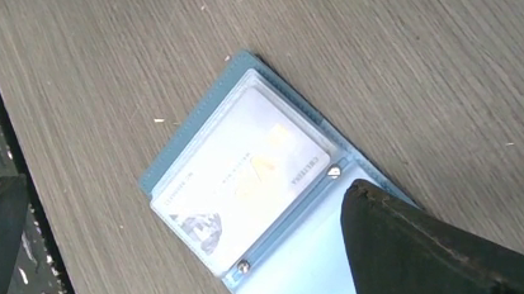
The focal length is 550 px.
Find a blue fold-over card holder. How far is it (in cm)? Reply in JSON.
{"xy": [254, 170], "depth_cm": 27.9}
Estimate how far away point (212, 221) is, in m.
0.291
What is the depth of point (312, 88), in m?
0.281
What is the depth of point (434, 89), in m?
0.250
